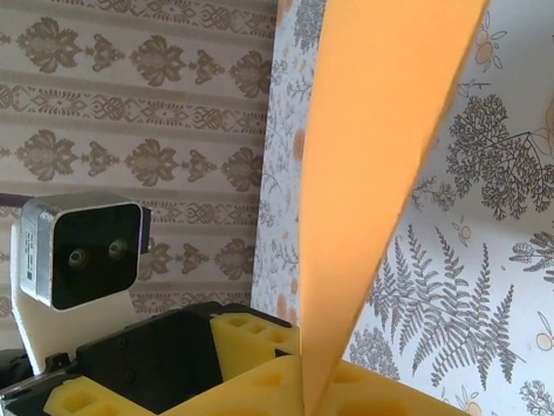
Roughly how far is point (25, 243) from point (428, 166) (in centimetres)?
23.3

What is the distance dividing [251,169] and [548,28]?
526 mm

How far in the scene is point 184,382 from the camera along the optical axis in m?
0.229

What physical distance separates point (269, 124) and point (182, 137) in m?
0.130

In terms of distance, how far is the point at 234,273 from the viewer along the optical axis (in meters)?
0.733

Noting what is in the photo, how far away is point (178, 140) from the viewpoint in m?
0.669

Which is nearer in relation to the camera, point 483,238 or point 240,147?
point 483,238

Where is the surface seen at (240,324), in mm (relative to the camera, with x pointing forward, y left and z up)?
(222, 17, -56)

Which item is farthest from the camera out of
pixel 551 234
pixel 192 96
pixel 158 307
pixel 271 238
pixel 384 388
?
pixel 158 307

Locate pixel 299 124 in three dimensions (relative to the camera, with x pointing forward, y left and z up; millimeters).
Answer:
(536, -26, 98)

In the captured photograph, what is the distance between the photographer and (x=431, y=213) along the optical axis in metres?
0.292

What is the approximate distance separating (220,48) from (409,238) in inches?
18.11

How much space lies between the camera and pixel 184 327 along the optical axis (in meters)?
0.230

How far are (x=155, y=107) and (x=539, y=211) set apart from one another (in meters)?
0.549

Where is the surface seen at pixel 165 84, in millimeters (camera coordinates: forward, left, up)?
(649, 156, 173)

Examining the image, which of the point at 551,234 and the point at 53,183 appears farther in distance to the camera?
the point at 53,183

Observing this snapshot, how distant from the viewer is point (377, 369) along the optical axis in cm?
34.8

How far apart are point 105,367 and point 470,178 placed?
211mm

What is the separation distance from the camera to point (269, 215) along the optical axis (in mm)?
632

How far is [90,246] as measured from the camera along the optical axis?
7.44 inches

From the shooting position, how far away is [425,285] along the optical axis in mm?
295

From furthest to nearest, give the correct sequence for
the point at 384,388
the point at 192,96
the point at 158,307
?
the point at 158,307 → the point at 192,96 → the point at 384,388

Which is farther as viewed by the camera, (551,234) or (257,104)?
(257,104)
